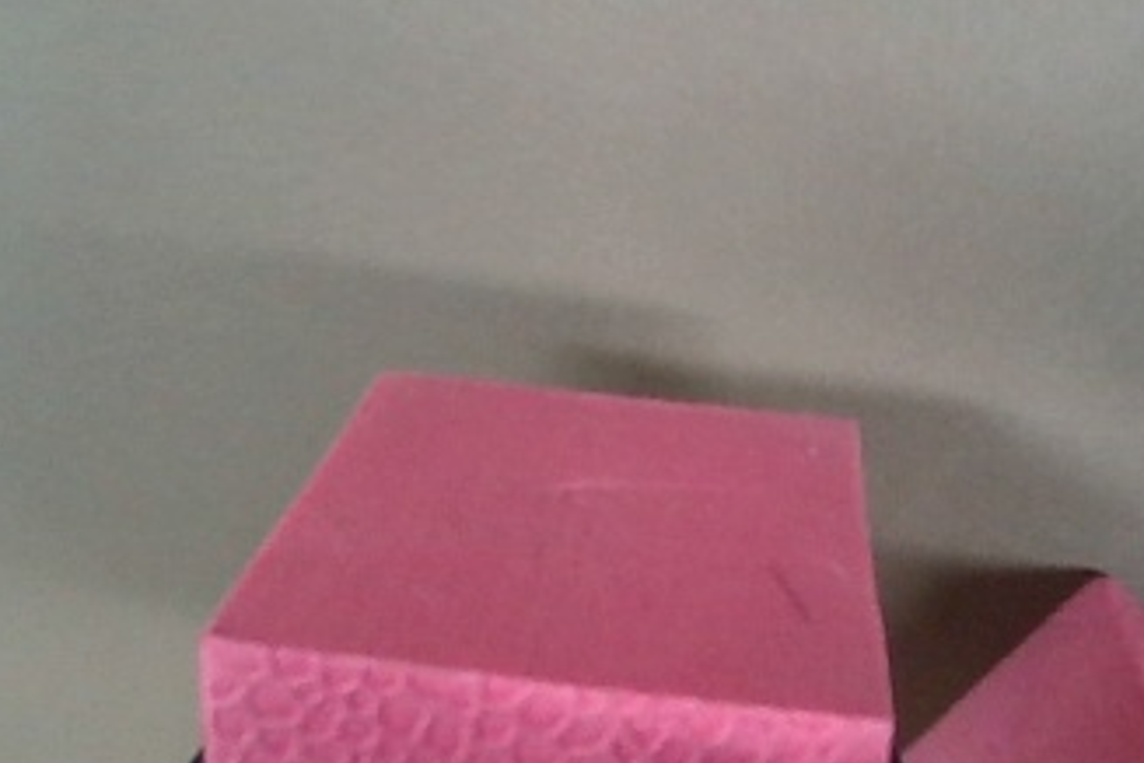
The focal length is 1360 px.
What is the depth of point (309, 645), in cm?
11.3
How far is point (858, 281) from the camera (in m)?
0.20
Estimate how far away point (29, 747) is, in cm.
25.1
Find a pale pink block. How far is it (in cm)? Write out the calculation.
Location: (547, 705)
Opposite edges: (208, 735), (890, 735)
Apparent span = 890 - 208 = 682 px
True span ≈ 5.8 cm
Distance from the camera = focal length · true span / apparent span = 1360 · 5.8 / 682 = 11.6 cm
